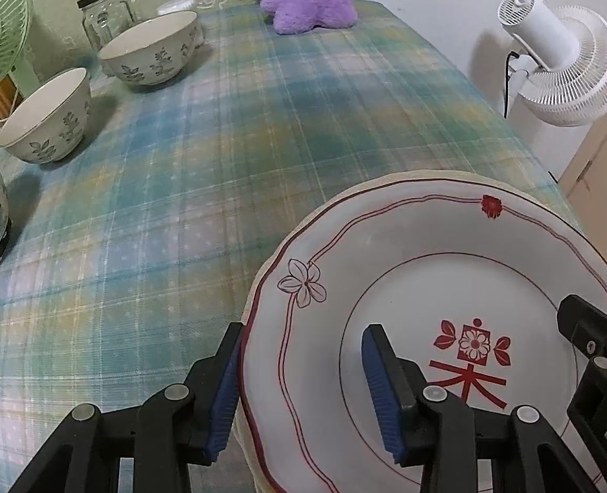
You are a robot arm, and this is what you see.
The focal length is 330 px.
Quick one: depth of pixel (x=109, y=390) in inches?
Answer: about 6.2 inches
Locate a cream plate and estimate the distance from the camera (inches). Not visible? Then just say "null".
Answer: (x=439, y=178), 5.8 inches
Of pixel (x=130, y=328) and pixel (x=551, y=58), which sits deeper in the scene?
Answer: pixel (x=551, y=58)
